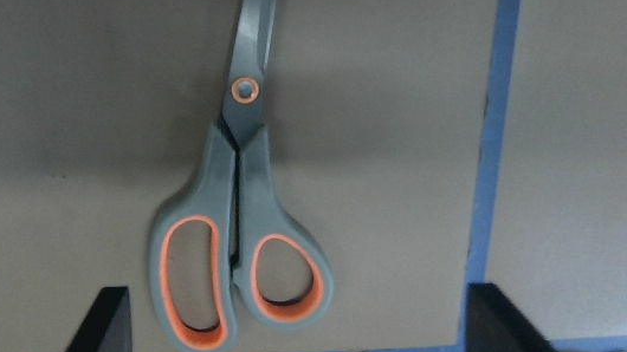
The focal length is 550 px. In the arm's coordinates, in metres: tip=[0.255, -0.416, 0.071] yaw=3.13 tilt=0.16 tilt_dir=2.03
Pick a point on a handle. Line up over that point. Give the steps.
Handle: pixel (205, 203)
Going straight down, the gripper lands at: (269, 202)
Gap right in the picture: about -0.027 m
Gap up in the picture: about 0.001 m
Picture right, in the arm's axes = (cos(yaw), sin(yaw)) = (cos(3.13), sin(3.13)) = (-1.000, 0.012)
Picture up, in the arm's axes = (-sin(yaw), cos(yaw)) = (-0.012, -1.000)
Move = gap right * picture right + gap up * picture up = -0.027 * (-1.000, 0.012) + 0.001 * (-0.012, -1.000) = (0.027, -0.001) m
New position = tip + move = (0.255, -0.416) + (0.027, -0.001) = (0.282, -0.417) m
Length of the move = sqrt(0.027^2 + (-0.001)^2) = 0.027 m
Lined up before moving (within 0.02 m)? 0.027 >= 0.02, so no
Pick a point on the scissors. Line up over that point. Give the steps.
Scissors: pixel (233, 176)
Going straight down, the gripper lands at: (269, 202)
Gap right in the picture: about -0.015 m
Gap up in the picture: about 0.012 m
Picture right, in the arm's axes = (cos(yaw), sin(yaw)) = (cos(3.13), sin(3.13)) = (-1.000, 0.012)
Picture up, in the arm's axes = (-sin(yaw), cos(yaw)) = (-0.012, -1.000)
Move = gap right * picture right + gap up * picture up = -0.015 * (-1.000, 0.012) + 0.012 * (-0.012, -1.000) = (0.015, -0.012) m
New position = tip + move = (0.255, -0.416) + (0.015, -0.012) = (0.270, -0.428) m
Length of the move = sqrt(0.015^2 + (-0.012)^2) = 0.019 m
Lined up before moving (within 0.02 m)? 0.019 < 0.02, so yes
